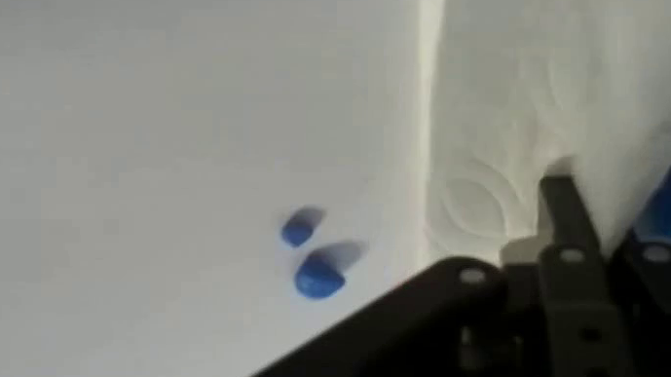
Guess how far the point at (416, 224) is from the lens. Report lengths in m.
Around 0.174 m.
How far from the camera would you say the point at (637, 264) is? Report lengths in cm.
That's 11.8 cm.
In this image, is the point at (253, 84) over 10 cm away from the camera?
yes
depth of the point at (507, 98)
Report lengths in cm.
The depth is 15.6 cm.
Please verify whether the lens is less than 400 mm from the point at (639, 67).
yes
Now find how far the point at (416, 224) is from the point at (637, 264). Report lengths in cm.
Straight line: 6.5 cm.
